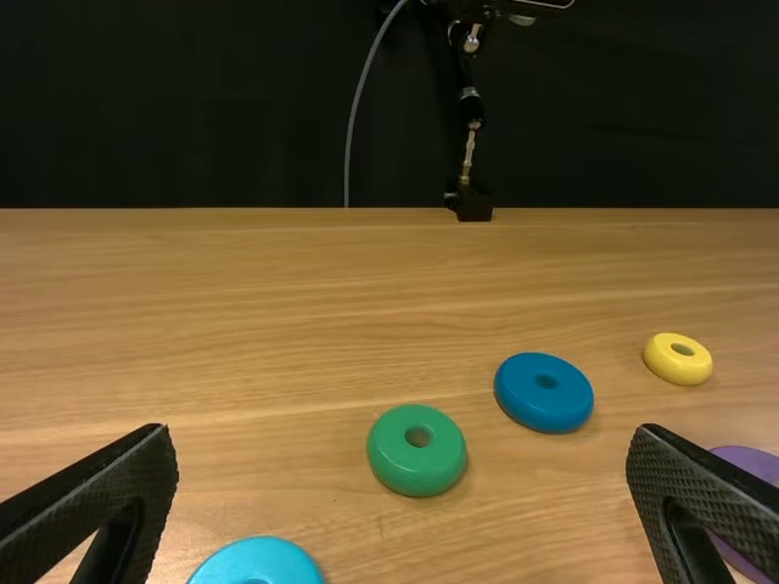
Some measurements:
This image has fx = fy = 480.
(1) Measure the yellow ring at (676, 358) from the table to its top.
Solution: I'd say 2 cm.
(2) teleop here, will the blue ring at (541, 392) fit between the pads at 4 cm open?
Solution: No.
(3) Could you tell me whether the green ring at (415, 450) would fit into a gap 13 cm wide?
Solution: Yes.
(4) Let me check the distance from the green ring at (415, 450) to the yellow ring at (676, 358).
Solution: They're about 23 cm apart.
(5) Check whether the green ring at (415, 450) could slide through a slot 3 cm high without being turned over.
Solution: Yes.
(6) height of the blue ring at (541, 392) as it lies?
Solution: It stands 2 cm high.
